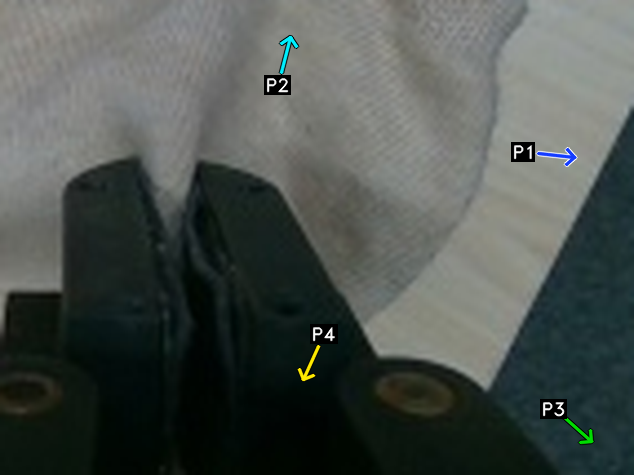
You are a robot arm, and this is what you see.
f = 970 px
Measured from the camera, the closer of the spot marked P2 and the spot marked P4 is the spot marked P4.
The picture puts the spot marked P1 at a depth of 28 centimeters.
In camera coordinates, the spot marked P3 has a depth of 109 centimeters.
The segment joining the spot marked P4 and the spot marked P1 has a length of 21 centimeters.
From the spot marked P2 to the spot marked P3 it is 105 centimeters.
